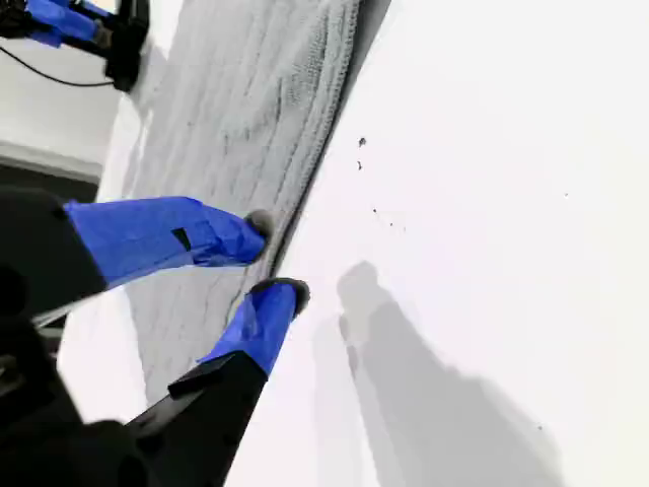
closer to viewer the surface at column 191, row 440 vs the surface at column 374, row 174 = surface at column 191, row 440
measured distance the surface at column 611, row 299 to the surface at column 374, row 174 (cm) = 8.4
the surface at column 545, row 337 z-depth (cm) = 10.2
the surface at column 275, row 40 distance from viewpoint (cm) = 22.7
camera depth of the surface at column 214, row 402 (cm) = 8.7
